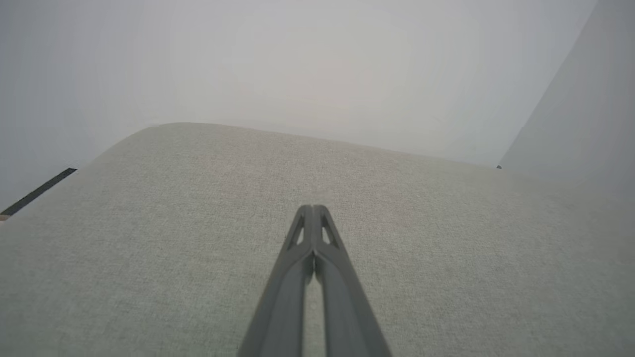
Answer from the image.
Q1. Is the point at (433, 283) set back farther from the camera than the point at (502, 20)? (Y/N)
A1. N.

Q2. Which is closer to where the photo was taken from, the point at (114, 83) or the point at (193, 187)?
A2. The point at (193, 187).

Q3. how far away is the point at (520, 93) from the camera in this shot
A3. 61.4 cm.

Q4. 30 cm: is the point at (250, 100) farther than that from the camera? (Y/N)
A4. Y.

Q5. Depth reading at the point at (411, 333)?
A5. 18.1 cm.

